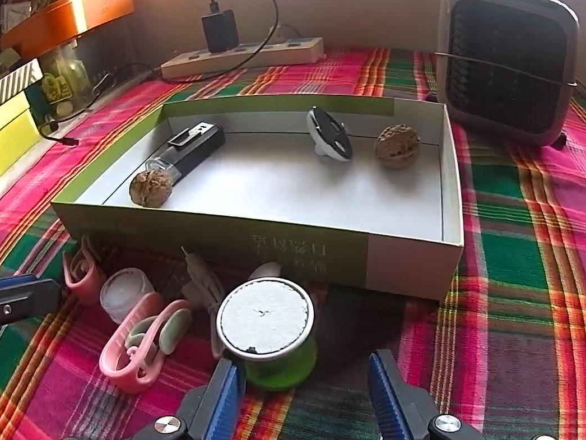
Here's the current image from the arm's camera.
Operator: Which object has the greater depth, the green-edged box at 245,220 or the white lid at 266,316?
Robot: The green-edged box.
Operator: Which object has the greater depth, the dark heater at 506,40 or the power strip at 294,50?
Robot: The power strip.
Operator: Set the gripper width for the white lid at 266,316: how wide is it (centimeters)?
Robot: About 3.4 cm.
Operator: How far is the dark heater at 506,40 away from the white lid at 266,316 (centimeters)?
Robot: About 25.7 cm.
